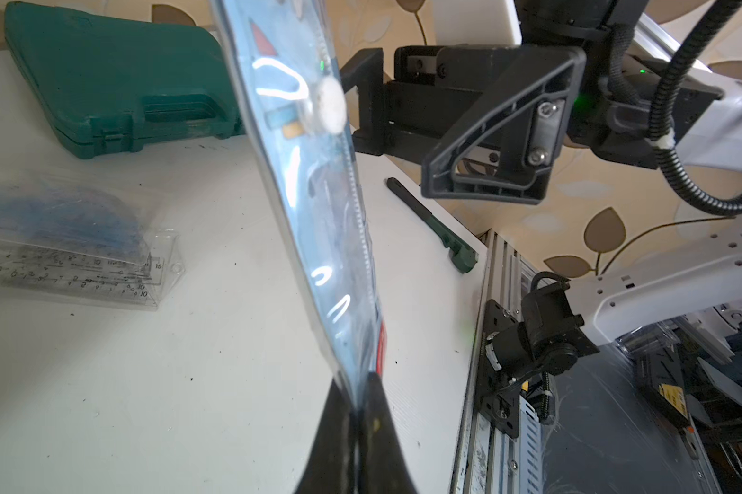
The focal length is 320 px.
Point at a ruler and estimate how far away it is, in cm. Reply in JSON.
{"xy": [15, 266], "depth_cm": 26.8}
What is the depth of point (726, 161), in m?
0.223
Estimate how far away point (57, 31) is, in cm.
36.2
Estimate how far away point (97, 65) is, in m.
0.364
